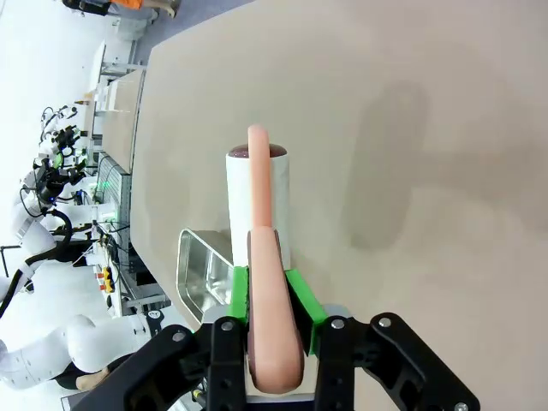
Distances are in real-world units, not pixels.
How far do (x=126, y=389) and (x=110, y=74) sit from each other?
4.14 m

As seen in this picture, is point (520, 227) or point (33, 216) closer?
point (520, 227)

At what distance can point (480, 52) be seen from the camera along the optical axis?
18.3cm

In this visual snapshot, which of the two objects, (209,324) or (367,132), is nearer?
(209,324)

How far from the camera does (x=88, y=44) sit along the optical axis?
3.60m

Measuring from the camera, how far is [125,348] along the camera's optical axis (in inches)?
28.39

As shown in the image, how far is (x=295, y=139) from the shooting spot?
13.55 inches

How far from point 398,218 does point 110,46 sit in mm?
5184

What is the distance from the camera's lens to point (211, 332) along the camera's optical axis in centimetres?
10.4

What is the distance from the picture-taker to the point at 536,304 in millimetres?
160

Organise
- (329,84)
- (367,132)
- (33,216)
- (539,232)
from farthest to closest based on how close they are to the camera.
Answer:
(33,216) > (329,84) > (367,132) > (539,232)

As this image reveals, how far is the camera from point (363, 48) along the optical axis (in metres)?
0.27

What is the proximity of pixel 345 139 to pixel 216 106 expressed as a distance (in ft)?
0.87

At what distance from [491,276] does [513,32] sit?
0.19 meters

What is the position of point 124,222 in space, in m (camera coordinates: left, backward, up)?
(0.911, -1.736, -0.069)

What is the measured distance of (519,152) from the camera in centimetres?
17.1

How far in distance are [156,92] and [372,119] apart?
622 millimetres

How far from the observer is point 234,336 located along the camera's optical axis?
9.9cm

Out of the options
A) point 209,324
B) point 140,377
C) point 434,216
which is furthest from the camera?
point 434,216

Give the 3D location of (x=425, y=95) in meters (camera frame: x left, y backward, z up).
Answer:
(-0.126, -0.227, 0.096)

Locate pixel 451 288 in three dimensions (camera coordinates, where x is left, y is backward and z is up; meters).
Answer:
(-0.142, -0.216, -0.063)

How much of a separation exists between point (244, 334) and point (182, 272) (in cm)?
39.5
